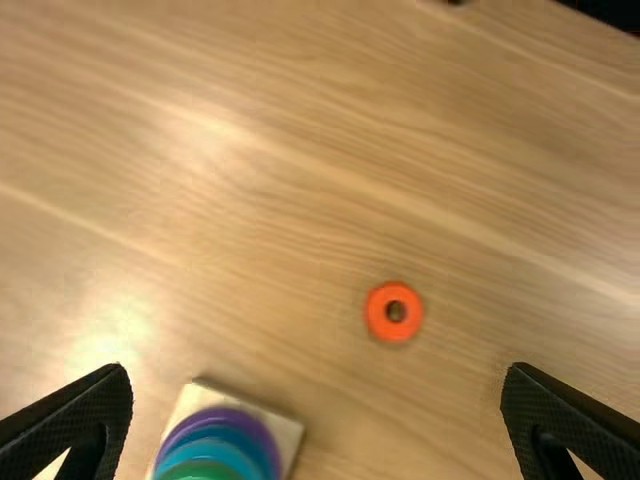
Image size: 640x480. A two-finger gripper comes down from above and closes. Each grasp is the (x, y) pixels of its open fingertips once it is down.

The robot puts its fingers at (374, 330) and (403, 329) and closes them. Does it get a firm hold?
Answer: No

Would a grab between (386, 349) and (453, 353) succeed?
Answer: No

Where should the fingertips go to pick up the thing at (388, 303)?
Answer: [[386, 353], [392, 271]]

